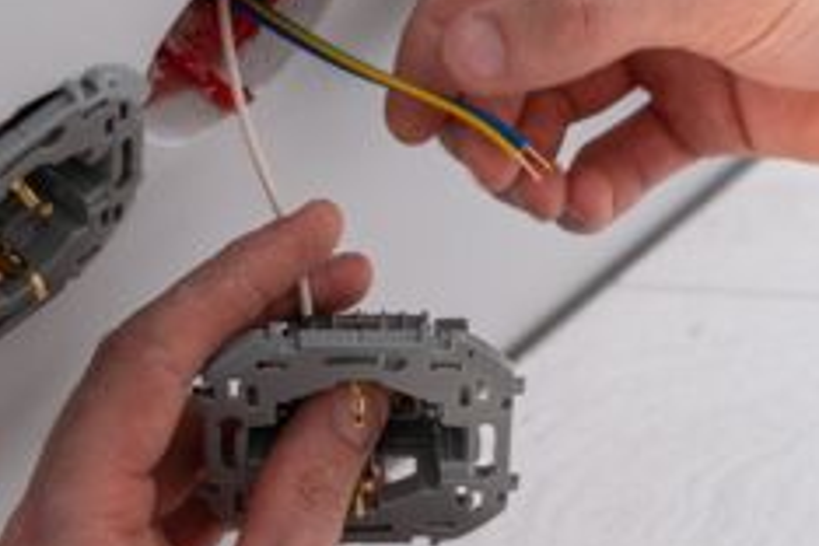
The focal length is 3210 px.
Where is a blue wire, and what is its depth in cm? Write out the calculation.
Pixel: (351, 71)
Edges: (239, 8), (530, 145)
Apparent size = √((530 − 239)² + (145 − 8)²) = 322 px
Physical size ≈ 7.7 cm
Distance from the camera = focal length × physical size ÷ apparent size = 3210 × 7.7 ÷ 322 = 76.8 cm
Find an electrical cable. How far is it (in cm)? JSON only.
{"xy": [250, 124], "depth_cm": 72.7}
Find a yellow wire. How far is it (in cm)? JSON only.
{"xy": [397, 85], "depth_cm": 75.5}
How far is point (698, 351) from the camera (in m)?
1.012
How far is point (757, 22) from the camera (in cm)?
74.4
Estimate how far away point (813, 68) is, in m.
0.767
